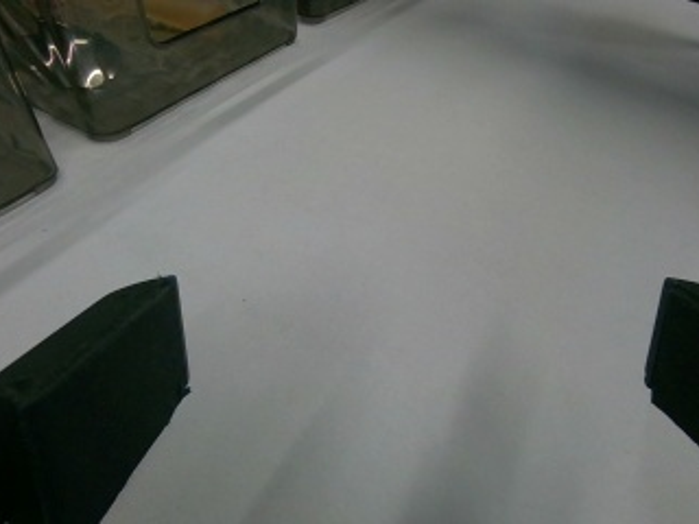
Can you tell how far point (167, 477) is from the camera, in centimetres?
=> 12.6 centimetres.
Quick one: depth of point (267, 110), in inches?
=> 9.7 inches.
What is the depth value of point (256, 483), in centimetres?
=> 12.7 centimetres.
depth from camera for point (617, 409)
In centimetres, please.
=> 14.8 centimetres.
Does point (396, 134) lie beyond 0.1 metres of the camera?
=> Yes.
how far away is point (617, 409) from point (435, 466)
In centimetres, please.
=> 6.5 centimetres.
